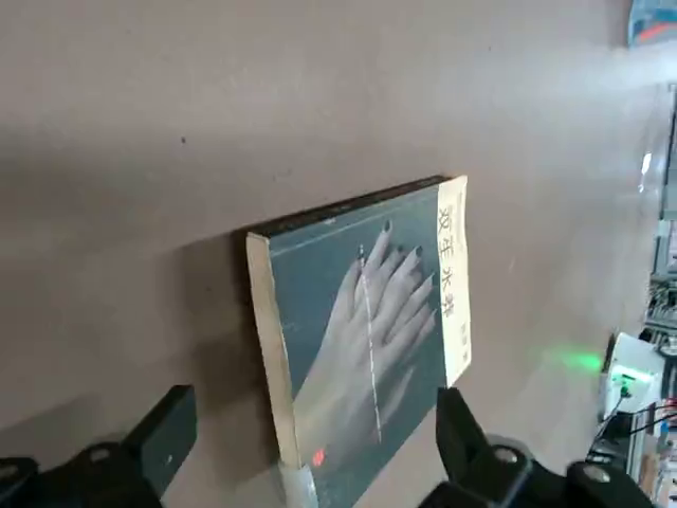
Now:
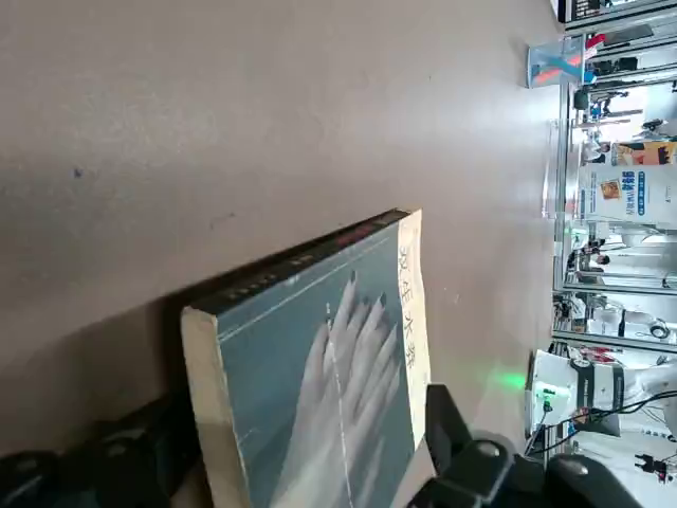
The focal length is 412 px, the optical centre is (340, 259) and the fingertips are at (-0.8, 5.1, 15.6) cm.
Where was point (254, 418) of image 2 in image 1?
[294, 316]
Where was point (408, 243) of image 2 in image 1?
[451, 206]
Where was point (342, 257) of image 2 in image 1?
[376, 209]
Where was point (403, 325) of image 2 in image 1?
[440, 277]
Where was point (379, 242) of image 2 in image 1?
[416, 201]
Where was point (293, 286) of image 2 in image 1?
[330, 226]
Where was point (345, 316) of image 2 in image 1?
[378, 258]
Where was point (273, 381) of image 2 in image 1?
[311, 294]
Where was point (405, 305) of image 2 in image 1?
[444, 260]
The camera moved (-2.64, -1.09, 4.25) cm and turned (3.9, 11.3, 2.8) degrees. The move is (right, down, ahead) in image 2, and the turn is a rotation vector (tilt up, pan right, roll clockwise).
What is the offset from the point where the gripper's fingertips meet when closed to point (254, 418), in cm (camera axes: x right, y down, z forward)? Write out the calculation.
In image 1: (294, 316)
Lens distortion: small
With the camera's turn undone = (294, 316) rotated by (-3.9, -11.3, -2.8) degrees = (211, 352)
Disparity in y = 352 - 418 = -66 px
Pixels from centre = 352 - 259 = 93 px
Depth = (focal length × move down - pixels from centre × move ahead) / disparity = (412 × (-1.09) - 93 × 4.25) / (-66) = (-449.08 - 395.25) / (-66) = -844.33 / (-66) = 12.8 cm
Right of the camera = (x - centre x) × depth / focal length = (254 - 340) × 12.8 / 412 = -2.7 cm
Down from the camera = (y - centre y) × depth / focal length = (418 - 259) × 12.8 / 412 = 4.9 cm
Offset = (right, down, depth) - fingertips = (-2.7, 4.9, 12.8) - (-0.8, 5.1, 15.6) = (-1.9, -0.2, -2.8) cm
Would closing now pinch that exact spot? maybe
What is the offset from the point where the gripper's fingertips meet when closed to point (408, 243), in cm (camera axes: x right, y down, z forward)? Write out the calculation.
In image 1: (451, 206)
Lens distortion: small
With the camera's turn undone = (451, 206) rotated by (-3.9, -11.3, -2.8) degrees = (365, 232)
Disparity in x = 365 - 408 = -43 px
Pixels from centre = 365 - 340 = 25 px
Depth = (focal length × move right - pixels from centre × move ahead) / disparity = (412 × (-2.64) - 25 × 4.25) / (-43) = (-1087.68 - 106.25) / (-43) = -1193.93 / (-43) = 27.8 cm
Right of the camera = (x - centre x) × depth / focal length = (408 - 340) × 27.8 / 412 = 4.6 cm
Down from the camera = (y - centre y) × depth / focal length = (243 - 259) × 27.8 / 412 = -1.1 cm
Offset = (right, down, depth) - fingertips = (4.6, -1.1, 27.8) - (-0.8, 5.1, 15.6) = (5.4, -6.2, 12.2) cm
Would closing now pinch that exact spot? no
